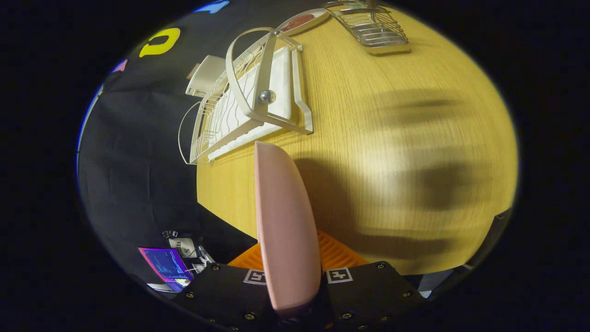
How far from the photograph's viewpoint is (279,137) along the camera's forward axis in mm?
232

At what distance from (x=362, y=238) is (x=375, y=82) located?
20.3 cm

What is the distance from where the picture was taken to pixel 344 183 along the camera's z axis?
158 millimetres

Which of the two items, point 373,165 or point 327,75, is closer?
point 373,165

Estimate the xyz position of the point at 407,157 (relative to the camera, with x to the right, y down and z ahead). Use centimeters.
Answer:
(10.0, -1.6, 11.4)

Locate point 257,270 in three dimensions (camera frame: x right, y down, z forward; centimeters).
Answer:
(-2.4, 6.5, 6.7)

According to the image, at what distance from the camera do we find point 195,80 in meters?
0.333

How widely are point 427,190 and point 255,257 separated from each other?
15.5 cm

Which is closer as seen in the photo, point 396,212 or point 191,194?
point 396,212

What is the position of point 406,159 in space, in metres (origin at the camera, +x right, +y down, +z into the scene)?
(0.099, -0.013, 0.114)

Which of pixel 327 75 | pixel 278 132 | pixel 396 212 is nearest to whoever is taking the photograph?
pixel 396 212

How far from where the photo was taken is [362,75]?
0.141 metres

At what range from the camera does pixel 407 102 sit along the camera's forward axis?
0.108m

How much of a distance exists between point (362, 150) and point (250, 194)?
0.216m

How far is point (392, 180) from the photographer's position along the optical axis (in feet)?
0.405

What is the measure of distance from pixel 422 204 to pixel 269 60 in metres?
0.234

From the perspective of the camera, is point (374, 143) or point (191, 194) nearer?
point (374, 143)

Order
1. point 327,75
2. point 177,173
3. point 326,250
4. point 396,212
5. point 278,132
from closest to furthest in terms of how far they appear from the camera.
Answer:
1. point 326,250
2. point 396,212
3. point 327,75
4. point 278,132
5. point 177,173

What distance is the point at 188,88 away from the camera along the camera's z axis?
35.3cm

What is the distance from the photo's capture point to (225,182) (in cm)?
35.8

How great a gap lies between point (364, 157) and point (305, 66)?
8.24 inches

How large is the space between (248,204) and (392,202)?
0.247 meters

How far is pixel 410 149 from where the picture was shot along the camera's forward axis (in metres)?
0.112
